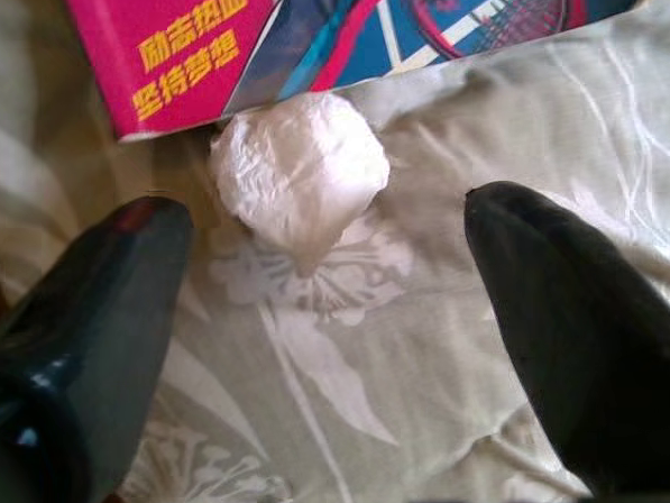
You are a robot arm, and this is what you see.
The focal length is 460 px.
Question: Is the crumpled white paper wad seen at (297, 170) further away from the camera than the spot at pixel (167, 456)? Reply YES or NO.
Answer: NO

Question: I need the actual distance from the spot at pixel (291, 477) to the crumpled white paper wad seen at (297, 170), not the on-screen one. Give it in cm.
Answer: Roughly 11.8 cm

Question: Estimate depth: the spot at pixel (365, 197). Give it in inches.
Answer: Roughly 4.1 in

